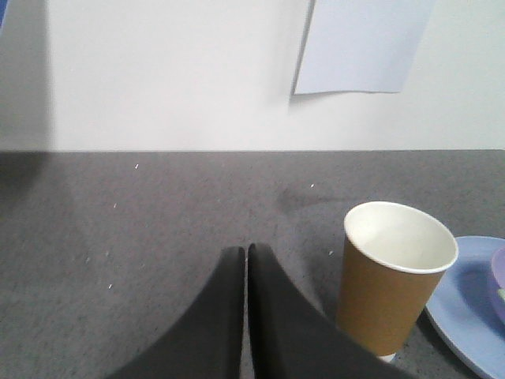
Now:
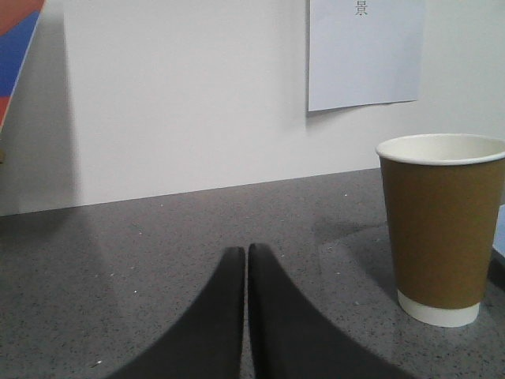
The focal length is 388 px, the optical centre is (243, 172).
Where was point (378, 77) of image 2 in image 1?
[368, 66]
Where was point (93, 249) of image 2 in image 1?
[69, 220]
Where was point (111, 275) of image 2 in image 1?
[88, 260]
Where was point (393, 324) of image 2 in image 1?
hidden
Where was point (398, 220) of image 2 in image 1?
[348, 282]
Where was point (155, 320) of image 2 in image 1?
[129, 326]
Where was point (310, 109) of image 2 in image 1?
[296, 92]
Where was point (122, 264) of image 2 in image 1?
[98, 246]
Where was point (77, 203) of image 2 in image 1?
[50, 148]
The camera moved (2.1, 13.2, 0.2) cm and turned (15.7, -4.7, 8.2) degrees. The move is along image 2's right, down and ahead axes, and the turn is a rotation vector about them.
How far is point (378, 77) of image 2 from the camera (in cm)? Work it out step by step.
Same point in image 1: (368, 66)
Lens distortion: small
Corrected for the turn = (368, 66) rotated by (-15.7, 4.7, -8.2) degrees = (389, 155)
Shift in y = 155 − 77 = 78 px
Pixels from centre = 155 − 172 = -17 px
Depth = (focal length × move down − pixels from centre × move ahead) / shift = (388 × 13.2 − (-17) × 0.2) / 78 = (5121.6 − (-3.4)) / 78 = 5125 / 78 = 65.7 cm
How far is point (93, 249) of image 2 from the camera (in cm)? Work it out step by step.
Same point in image 1: (69, 220)
Lens distortion: small
Corrected for the turn = (69, 220) rotated by (-15.7, 4.7, -8.2) degrees = (110, 355)
Shift in y = 355 − 249 = 106 px
Pixels from centre = 355 − 172 = 183 px
Depth = (focal length × move down − pixels from centre × move ahead) / shift = (388 × 13.2 − 183 × 0.2) / 106 = (5121.6 − 36.6) / 106 = 5085 / 106 = 48.0 cm
